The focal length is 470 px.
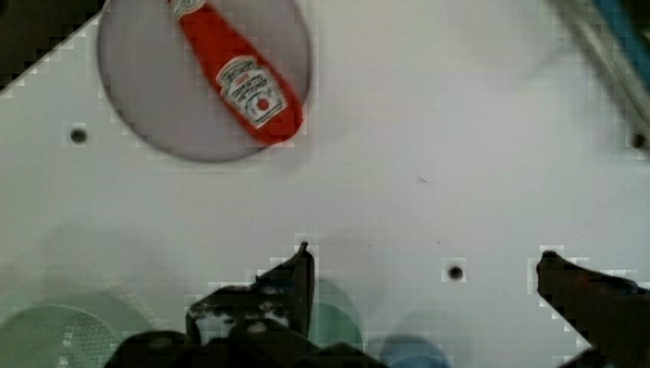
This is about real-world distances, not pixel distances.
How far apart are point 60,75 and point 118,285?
0.232m

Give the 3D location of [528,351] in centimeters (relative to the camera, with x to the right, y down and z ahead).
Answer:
(21.5, 18.9, 51.9)

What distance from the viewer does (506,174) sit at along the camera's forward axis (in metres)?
0.543

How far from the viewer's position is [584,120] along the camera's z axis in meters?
0.537

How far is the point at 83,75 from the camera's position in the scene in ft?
1.610

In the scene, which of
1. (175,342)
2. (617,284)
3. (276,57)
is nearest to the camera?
(175,342)

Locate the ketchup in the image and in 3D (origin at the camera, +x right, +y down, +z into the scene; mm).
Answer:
[241,75], at (-88, -100, 458)

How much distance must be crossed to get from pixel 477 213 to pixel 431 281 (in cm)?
9.3

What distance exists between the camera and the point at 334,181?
0.540 m

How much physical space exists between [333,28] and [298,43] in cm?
5.0

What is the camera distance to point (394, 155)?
54.4 centimetres

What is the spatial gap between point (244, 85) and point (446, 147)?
241 mm

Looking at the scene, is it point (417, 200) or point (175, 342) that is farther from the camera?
point (417, 200)

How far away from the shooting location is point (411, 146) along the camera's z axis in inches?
21.44

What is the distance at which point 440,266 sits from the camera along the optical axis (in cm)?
53.4

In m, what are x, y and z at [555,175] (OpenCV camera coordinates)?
(0.255, -0.004, 0.541)

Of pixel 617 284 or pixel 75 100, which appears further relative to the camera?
pixel 75 100

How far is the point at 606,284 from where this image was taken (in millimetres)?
132
